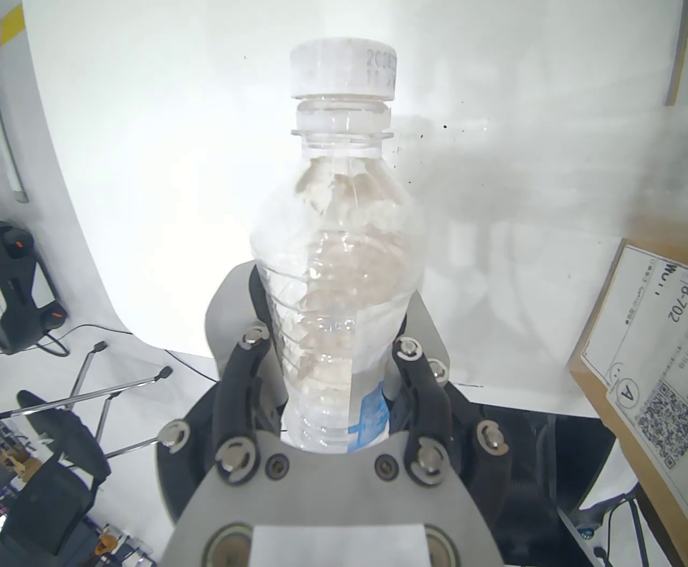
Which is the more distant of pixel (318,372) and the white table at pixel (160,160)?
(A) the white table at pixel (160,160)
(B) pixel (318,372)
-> (A)
